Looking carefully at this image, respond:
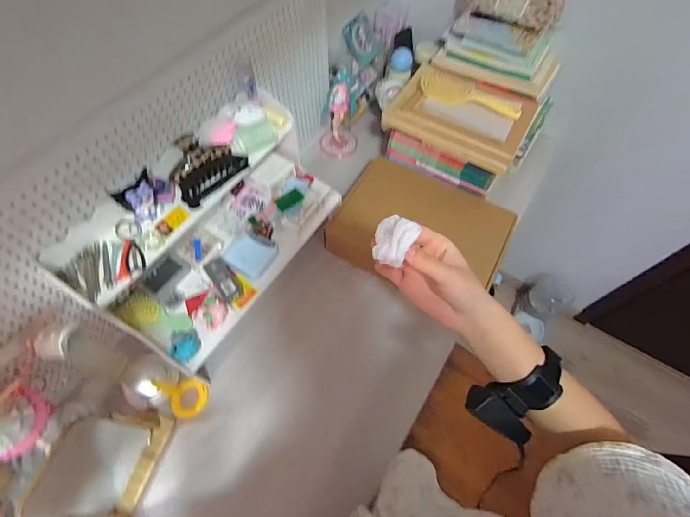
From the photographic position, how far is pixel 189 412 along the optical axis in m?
0.687

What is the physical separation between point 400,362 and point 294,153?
1.670ft

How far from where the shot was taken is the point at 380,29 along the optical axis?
3.251 feet

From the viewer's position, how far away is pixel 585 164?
135.3 cm

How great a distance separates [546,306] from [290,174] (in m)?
1.177

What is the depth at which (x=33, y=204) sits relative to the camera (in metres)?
0.479

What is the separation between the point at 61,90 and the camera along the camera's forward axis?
442 mm

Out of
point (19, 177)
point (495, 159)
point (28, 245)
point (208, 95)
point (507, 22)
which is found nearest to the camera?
point (19, 177)

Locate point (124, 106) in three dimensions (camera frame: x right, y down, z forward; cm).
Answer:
(-31.4, -21.7, 51.5)

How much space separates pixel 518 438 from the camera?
0.386 m

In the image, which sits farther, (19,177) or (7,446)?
(7,446)

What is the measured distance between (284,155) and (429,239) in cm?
50.5

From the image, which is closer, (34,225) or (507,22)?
(34,225)

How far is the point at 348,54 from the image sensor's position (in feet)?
3.141

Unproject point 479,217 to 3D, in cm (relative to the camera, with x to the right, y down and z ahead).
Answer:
(29.3, -9.1, 79.0)

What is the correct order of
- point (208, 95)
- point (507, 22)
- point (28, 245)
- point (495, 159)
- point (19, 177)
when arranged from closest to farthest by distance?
point (19, 177) < point (28, 245) < point (208, 95) < point (495, 159) < point (507, 22)

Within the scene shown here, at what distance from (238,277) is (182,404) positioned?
10.43 inches

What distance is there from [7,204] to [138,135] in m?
0.190

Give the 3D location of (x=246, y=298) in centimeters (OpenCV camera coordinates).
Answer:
(-18.8, 7.6, 69.0)

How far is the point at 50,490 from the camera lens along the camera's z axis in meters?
0.639

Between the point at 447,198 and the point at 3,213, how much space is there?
2.477 feet

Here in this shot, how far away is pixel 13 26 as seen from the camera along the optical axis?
37.8 centimetres

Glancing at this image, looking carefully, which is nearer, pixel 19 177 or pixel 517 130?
pixel 19 177
